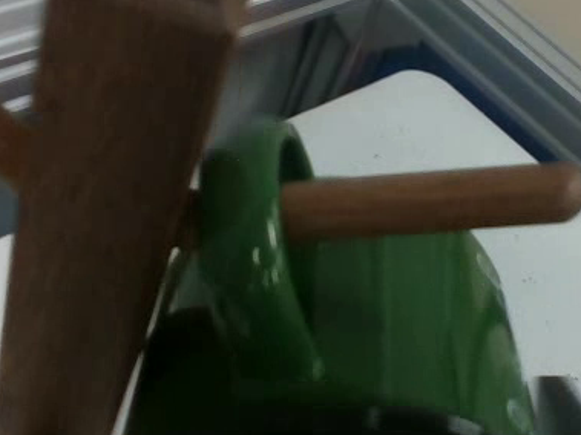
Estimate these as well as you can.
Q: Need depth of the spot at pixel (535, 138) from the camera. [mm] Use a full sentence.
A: The camera sees the spot at pixel (535, 138) at a depth of 893 millimetres.
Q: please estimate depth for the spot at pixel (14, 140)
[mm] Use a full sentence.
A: The scene depth at the spot at pixel (14, 140) is 145 millimetres.
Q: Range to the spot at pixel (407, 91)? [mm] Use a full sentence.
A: From where the picture was taken, the spot at pixel (407, 91) is about 680 millimetres away.
